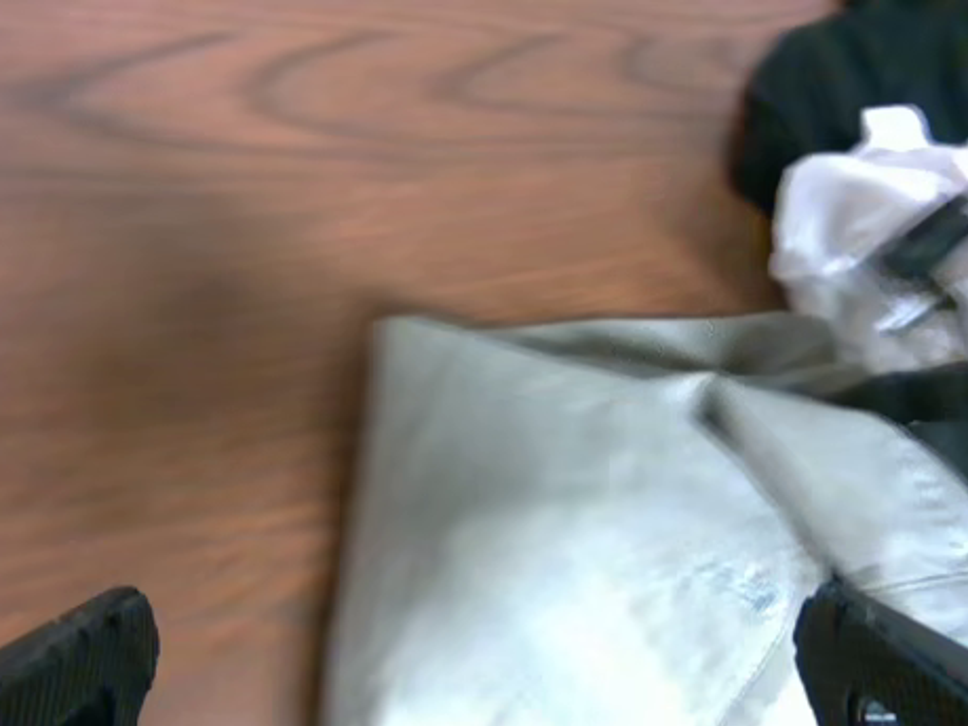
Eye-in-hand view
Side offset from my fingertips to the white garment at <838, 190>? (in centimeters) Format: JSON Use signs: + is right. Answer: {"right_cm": 21.0}
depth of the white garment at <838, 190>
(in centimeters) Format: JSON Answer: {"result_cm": 39.9}
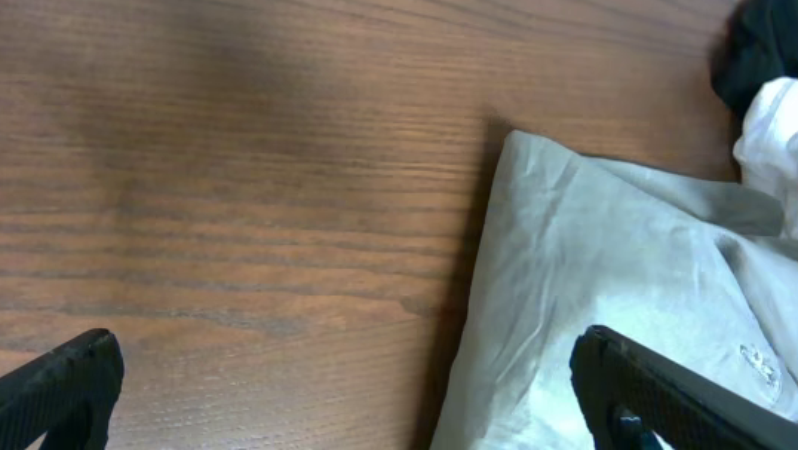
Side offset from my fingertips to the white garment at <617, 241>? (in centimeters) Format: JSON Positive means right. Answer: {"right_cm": 13.2}
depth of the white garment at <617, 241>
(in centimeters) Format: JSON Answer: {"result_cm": 23.6}
